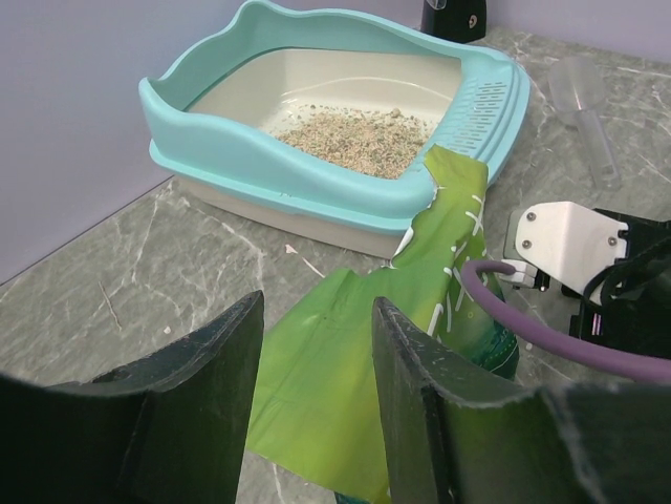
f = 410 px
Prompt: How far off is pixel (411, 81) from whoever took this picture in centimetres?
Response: 61.6 centimetres

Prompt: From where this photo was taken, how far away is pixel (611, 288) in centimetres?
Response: 24.1 centimetres

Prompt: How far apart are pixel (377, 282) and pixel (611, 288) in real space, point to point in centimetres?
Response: 14.0 centimetres

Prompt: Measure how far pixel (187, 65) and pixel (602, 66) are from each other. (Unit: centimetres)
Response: 62.7 centimetres

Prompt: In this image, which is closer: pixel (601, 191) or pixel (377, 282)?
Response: Pixel (377, 282)

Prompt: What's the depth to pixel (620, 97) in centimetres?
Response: 57.4 centimetres

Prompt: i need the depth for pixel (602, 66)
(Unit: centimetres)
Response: 62.8 centimetres

